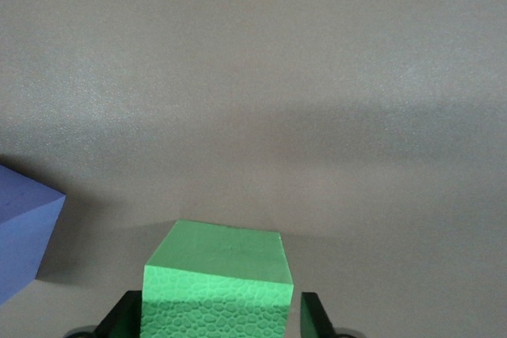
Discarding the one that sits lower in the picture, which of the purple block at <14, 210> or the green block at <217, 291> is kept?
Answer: The purple block.
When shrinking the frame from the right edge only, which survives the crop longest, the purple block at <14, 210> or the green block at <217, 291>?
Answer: The purple block.
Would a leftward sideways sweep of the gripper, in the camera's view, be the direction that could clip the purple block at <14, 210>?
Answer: Yes.
